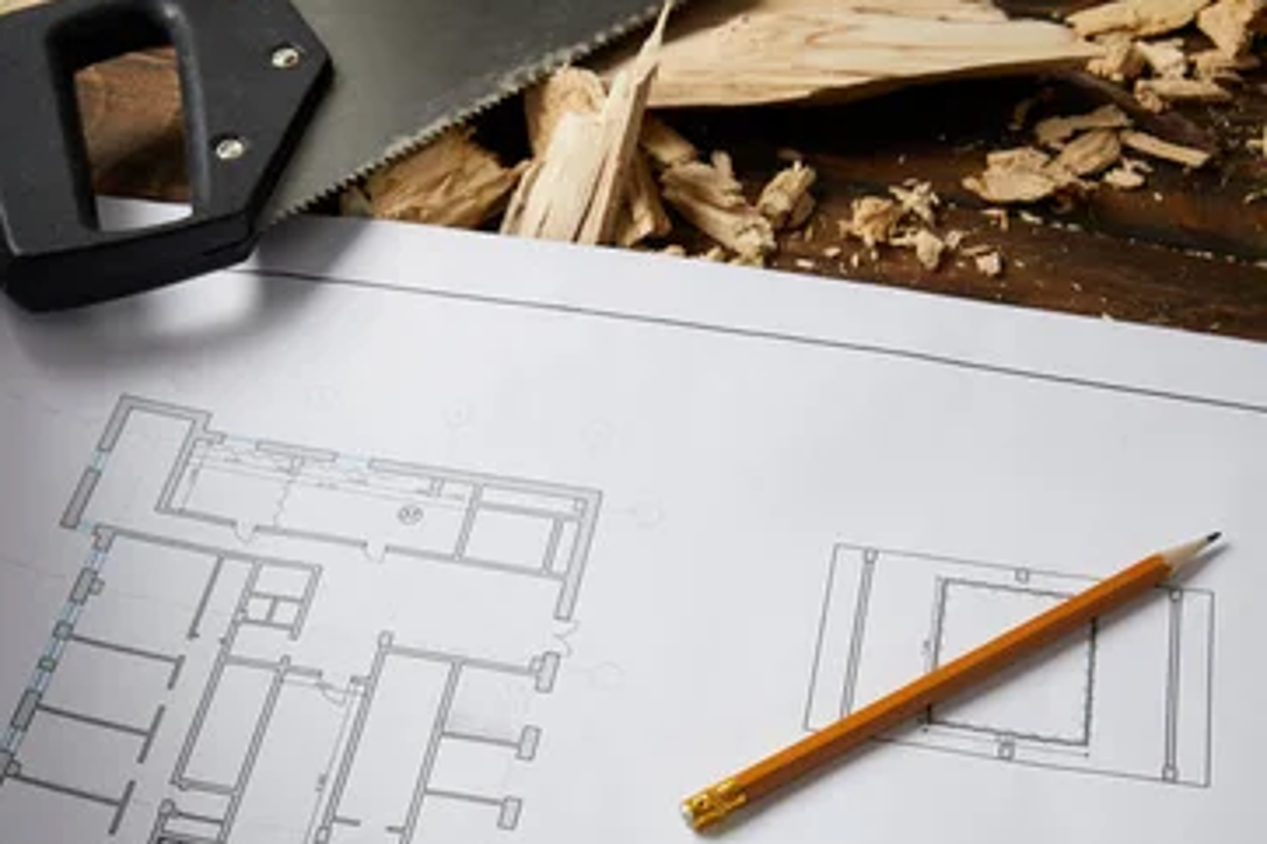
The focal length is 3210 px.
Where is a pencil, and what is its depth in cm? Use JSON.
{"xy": [929, 688], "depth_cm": 100.5}
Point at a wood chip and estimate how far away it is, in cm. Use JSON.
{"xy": [845, 43], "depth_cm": 116.7}
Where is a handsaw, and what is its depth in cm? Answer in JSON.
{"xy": [439, 15], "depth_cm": 115.4}
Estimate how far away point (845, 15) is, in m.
1.176
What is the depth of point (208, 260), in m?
1.106
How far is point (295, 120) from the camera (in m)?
1.119
